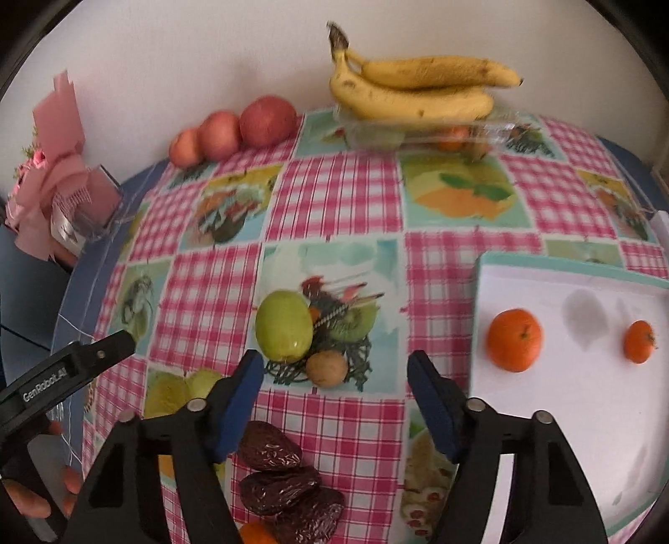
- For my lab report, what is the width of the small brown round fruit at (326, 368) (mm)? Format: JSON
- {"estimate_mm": 26}
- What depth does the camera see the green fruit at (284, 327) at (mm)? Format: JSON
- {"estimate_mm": 156}
